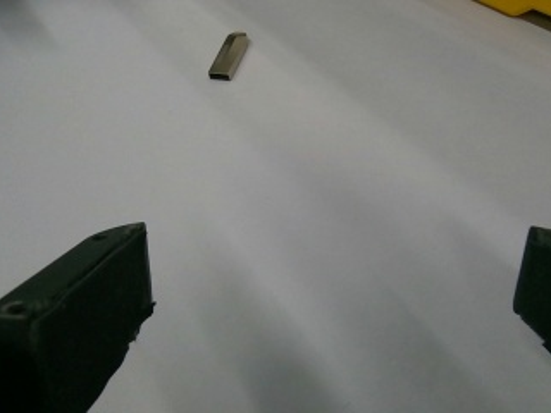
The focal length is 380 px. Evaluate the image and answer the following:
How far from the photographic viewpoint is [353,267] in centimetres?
13.7

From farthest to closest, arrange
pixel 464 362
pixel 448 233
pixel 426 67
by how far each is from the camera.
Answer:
pixel 426 67, pixel 448 233, pixel 464 362

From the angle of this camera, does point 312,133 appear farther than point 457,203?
Yes

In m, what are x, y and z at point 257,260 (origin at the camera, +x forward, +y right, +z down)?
(0.143, -0.007, 0.021)

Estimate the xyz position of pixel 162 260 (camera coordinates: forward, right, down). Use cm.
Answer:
(14.7, -4.4, 2.1)

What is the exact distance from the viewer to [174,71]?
0.21 meters

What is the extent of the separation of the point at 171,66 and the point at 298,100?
81 mm

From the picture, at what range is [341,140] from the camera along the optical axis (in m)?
0.17

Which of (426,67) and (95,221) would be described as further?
(426,67)

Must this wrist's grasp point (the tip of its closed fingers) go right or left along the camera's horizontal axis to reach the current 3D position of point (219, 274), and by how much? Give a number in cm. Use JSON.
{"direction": "left", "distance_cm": 3.5}

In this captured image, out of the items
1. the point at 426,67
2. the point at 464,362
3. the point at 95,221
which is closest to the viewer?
the point at 464,362

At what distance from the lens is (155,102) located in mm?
200

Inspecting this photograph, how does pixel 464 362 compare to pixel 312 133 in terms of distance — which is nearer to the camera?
pixel 464 362

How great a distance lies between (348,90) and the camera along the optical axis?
0.19 meters

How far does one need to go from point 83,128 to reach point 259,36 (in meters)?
0.11

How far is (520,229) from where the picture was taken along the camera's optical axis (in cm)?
13.8

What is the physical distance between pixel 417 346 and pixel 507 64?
0.521 feet

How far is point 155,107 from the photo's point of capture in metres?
0.20

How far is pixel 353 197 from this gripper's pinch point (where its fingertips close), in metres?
0.05

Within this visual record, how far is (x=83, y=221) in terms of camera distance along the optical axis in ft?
0.53

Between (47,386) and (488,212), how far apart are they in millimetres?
148

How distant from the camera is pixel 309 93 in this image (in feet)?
0.63

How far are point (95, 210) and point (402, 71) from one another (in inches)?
6.48

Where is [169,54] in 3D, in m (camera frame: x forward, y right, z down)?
(0.224, -0.062, -0.090)

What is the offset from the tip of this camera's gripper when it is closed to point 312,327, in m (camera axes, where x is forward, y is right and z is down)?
(0.015, -0.002, 0.035)

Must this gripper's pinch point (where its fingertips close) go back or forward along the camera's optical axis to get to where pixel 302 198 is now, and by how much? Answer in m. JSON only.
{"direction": "forward", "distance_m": 0.044}

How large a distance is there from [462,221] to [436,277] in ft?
0.09
